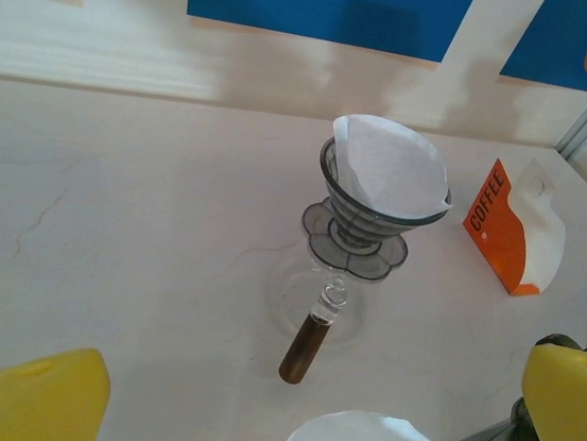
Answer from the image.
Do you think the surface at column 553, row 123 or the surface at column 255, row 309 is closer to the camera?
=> surface at column 255, row 309
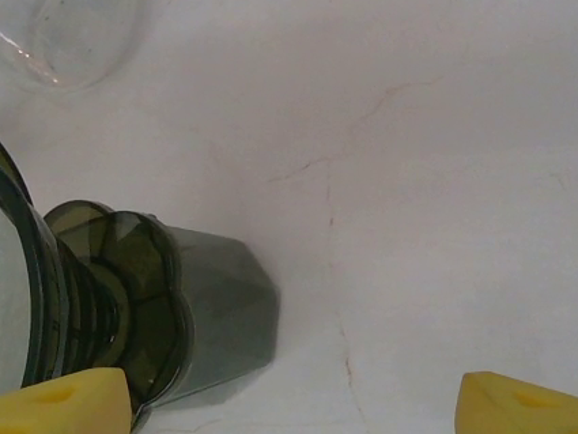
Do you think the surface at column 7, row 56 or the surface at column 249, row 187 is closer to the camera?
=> surface at column 249, row 187
